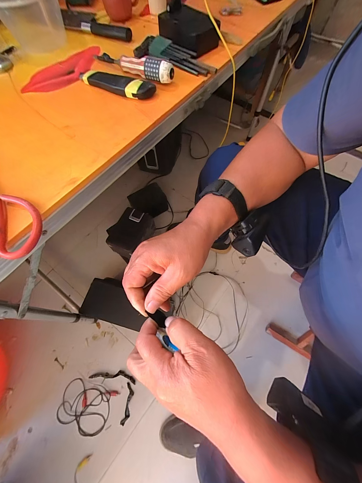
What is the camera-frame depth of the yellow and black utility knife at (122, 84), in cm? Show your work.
Edge pixels: (79, 76), (155, 93)
Real span across the line of sight ≈ 14.3 cm
Span in pixels = √((155 − 79)² + (93 − 76)²) = 78 px
Focal length ≈ 190 px
Distance = focal length × real span / span in pixels = 190 × 14.3 / 78 = 34.8 cm
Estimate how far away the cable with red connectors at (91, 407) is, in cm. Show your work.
Edge pixels: (100, 383), (79, 434)
Real span across the line of sight ≈ 17.2 cm
Span in pixels = √((100 − 79)² + (434 − 383)²) = 55 px
Distance = focal length × real span / span in pixels = 190 × 17.2 / 55 = 59.4 cm
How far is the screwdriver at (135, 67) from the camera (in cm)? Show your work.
Edge pixels: (97, 55), (174, 77)
Real span across the line of sight ≈ 15.3 cm
Span in pixels = √((174 − 97)² + (77 − 55)²) = 80 px
Distance = focal length × real span / span in pixels = 190 × 15.3 / 80 = 36.3 cm
